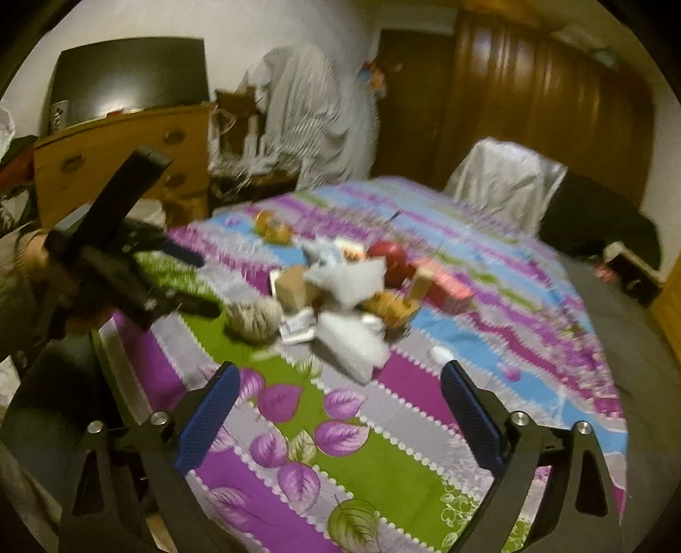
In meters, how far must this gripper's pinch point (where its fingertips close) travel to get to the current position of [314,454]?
0.097

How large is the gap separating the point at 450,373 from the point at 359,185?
900 millimetres

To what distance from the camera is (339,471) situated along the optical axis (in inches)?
6.30

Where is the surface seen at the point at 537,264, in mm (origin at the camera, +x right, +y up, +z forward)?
(595, 84, 626)

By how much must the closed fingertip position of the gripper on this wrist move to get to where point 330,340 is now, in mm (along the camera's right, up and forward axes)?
(-12, -12, 135)

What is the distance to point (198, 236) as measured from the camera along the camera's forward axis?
396 mm

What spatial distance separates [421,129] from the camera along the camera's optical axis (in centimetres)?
209.0

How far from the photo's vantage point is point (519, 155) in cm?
113.0

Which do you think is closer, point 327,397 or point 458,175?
point 327,397

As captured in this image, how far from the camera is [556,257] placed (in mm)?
766

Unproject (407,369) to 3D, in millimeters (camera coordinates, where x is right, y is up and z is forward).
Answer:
(67, -79, 254)

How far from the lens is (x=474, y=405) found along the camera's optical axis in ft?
0.264

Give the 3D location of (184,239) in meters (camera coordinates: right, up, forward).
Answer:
(-0.264, 0.088, 0.377)

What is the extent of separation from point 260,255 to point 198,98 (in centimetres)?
121.1

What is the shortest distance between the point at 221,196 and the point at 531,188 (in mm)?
1686

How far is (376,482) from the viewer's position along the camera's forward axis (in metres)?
0.155

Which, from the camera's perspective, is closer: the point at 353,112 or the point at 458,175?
the point at 458,175

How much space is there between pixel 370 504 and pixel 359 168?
2.221 meters

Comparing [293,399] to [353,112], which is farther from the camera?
[353,112]

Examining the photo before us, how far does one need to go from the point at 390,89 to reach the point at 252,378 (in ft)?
9.347

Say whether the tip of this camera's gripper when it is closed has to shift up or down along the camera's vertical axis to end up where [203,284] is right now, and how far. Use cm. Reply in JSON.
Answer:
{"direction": "up", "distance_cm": 4.6}

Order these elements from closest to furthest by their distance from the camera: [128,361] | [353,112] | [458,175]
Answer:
[128,361], [458,175], [353,112]

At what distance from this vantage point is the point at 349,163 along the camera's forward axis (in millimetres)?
1846

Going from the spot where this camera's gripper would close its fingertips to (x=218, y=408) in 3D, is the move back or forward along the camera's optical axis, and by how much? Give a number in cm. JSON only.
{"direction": "back", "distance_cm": 4.3}

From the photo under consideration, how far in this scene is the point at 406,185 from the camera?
1076mm

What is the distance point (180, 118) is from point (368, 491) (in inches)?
47.68

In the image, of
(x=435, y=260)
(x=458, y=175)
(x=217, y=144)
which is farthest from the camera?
(x=458, y=175)
